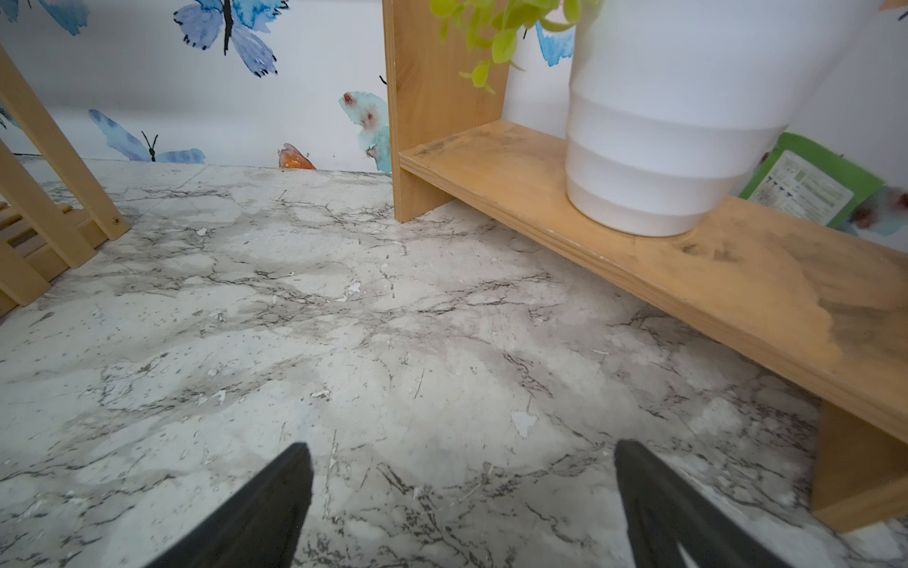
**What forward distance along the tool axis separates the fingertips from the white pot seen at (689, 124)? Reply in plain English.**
Counting only the direction the gripper points, the white pot seen at (689, 124) is ahead of the jaw tips by 0.113 meters.

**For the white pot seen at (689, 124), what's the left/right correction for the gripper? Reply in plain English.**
With respect to the gripper tips, the lateral displacement of the white pot seen at (689, 124) is 0.115 meters right.

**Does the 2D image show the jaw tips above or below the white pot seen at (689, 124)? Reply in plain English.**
The jaw tips appear below the white pot seen at (689, 124) in the 2D image.

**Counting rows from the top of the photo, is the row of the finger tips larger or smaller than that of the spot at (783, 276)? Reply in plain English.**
The row number is larger for the finger tips.

